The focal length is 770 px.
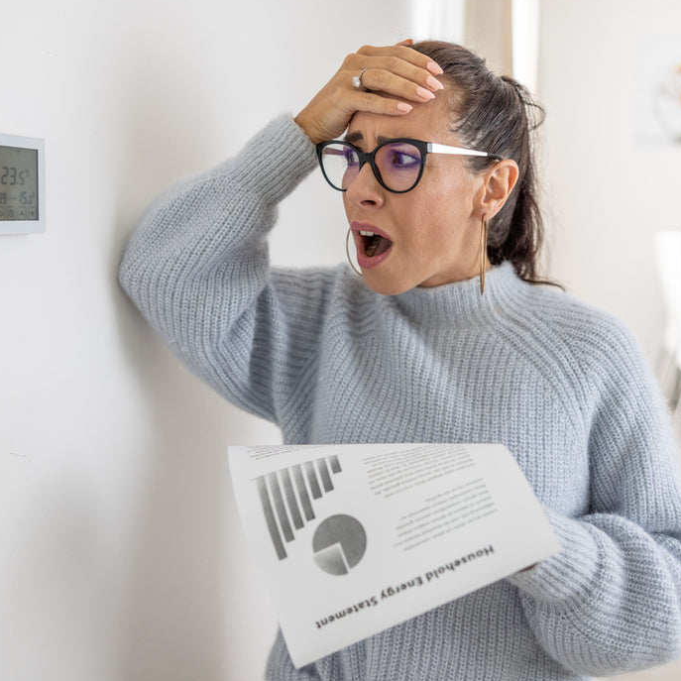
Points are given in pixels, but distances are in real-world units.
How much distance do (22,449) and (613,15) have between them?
3919 mm

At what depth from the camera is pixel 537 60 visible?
11.4 feet

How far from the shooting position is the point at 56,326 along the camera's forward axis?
2.29ft

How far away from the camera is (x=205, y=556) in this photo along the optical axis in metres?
1.00

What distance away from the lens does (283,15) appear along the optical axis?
3.58 feet

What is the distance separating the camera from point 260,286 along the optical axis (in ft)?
2.99

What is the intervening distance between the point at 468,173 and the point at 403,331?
0.67ft

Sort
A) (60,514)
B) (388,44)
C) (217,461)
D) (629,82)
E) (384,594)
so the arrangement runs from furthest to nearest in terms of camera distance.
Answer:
(629,82) → (388,44) → (217,461) → (60,514) → (384,594)

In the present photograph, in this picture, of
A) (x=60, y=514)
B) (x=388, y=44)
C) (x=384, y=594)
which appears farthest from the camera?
(x=388, y=44)

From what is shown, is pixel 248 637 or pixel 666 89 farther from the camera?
pixel 666 89

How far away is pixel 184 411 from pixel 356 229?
12.4 inches

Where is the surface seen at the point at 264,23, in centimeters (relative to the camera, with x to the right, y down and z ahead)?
(-10, -43, 104)

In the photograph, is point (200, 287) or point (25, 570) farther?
point (200, 287)

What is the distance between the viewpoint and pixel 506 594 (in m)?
0.87

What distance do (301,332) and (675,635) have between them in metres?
0.56

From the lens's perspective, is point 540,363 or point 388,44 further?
point 388,44

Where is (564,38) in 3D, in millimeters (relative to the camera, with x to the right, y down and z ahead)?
(1118, -1508, 3821)

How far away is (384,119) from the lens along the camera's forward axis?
85 cm

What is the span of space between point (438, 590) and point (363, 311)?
0.48m

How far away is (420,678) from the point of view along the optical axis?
0.86 m

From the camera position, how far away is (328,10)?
4.13 feet

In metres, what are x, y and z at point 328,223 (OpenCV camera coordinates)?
(-0.02, -0.21, 1.40)

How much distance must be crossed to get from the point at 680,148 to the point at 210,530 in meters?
3.63
